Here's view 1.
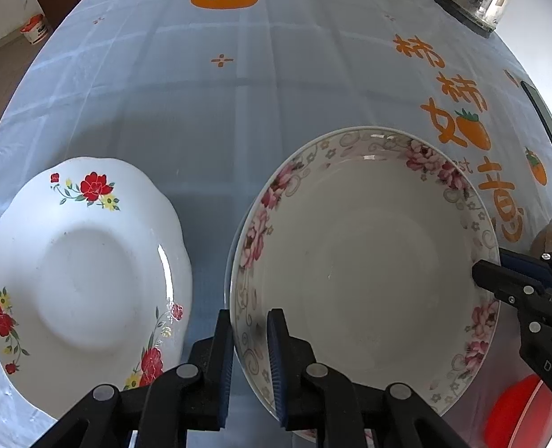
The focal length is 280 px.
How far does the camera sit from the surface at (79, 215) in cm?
16.1
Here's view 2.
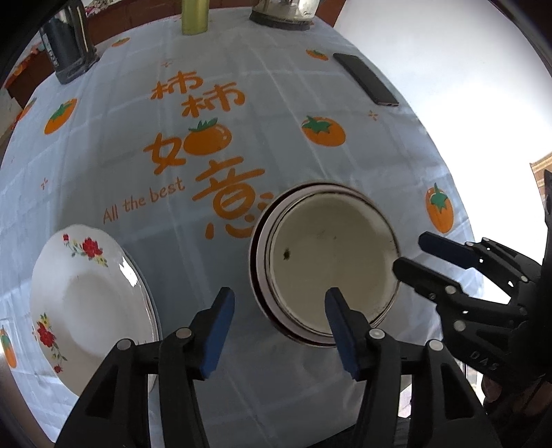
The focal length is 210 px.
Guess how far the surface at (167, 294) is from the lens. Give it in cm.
17.5
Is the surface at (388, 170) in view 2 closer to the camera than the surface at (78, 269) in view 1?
Nope.
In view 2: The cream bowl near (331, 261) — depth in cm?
18.7
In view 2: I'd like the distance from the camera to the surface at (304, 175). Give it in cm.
22.9
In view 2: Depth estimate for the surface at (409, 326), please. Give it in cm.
21.8
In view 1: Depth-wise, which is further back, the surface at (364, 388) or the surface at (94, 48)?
surface at (94, 48)
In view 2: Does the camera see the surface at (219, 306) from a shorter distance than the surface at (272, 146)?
Yep.
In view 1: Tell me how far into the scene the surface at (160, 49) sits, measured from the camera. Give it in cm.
22.8
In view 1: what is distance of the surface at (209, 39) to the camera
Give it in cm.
23.6
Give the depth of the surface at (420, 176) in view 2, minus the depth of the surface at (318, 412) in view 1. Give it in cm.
21.5
